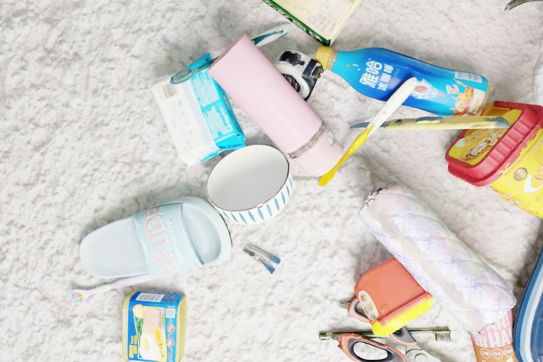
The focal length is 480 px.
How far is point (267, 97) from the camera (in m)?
0.581
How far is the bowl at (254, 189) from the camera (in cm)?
65.0
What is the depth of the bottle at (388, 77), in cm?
62.0
